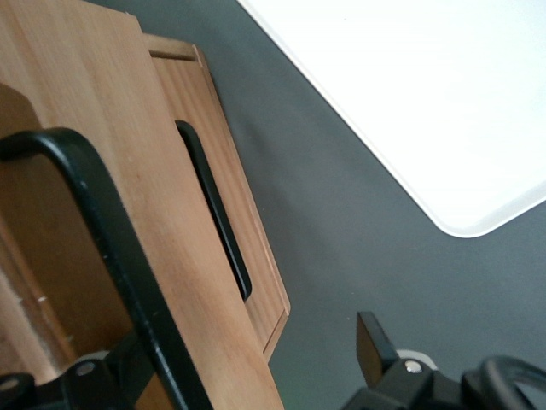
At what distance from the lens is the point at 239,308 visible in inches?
8.83

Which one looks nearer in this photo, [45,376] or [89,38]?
[45,376]

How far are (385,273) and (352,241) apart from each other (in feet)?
0.176

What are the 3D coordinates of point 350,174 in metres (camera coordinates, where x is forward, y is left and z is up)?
(0.356, -0.079, 0.033)

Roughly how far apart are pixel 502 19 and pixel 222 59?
10.34 inches

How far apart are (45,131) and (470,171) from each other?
33.6 centimetres

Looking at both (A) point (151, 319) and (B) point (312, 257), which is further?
(B) point (312, 257)

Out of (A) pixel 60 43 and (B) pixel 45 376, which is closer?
(B) pixel 45 376

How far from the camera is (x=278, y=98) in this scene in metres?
0.354

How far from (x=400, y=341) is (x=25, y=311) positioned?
40.0 cm

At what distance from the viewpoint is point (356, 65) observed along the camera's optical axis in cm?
31.7

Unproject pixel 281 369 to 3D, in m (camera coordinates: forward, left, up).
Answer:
(0.484, -0.007, -0.243)

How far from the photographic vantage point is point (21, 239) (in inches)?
4.88

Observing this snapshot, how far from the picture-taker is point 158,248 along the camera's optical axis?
0.566 ft

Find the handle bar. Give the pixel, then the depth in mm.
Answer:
(111,255), 108 mm

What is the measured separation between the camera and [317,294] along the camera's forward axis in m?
0.422

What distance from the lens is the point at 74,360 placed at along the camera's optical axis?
0.128 metres

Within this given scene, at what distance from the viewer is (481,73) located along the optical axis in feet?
0.943
